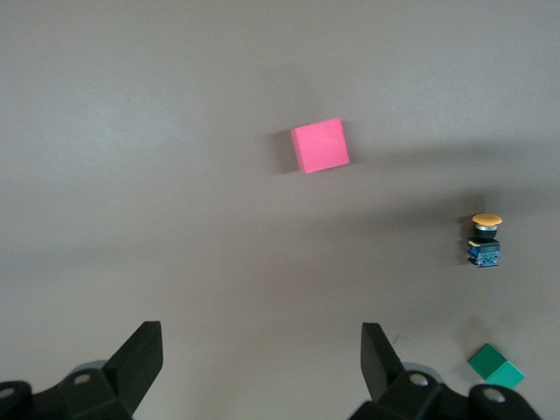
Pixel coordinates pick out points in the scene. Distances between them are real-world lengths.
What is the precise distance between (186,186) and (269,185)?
0.120 metres

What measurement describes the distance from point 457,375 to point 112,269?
60.7 cm

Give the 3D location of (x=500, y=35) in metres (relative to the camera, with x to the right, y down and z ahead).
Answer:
(0.306, -0.251, 0.473)

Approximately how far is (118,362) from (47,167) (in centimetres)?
45.8

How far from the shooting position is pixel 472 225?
53.5 centimetres

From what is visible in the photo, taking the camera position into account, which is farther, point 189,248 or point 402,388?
point 189,248

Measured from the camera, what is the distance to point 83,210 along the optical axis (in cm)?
48.4

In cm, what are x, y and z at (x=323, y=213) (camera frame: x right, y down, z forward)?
(6.1, -0.1, 51.2)

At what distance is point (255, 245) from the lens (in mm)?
515

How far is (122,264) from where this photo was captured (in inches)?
19.95

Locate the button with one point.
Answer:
[486,241]

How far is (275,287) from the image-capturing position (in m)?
0.533

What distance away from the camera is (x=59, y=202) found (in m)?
0.479

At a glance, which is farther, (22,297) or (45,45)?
(22,297)

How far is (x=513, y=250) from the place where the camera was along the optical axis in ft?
1.806

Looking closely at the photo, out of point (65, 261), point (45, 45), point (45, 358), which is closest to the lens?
point (45, 45)

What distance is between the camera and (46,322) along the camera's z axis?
518 mm

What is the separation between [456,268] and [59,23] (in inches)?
26.35
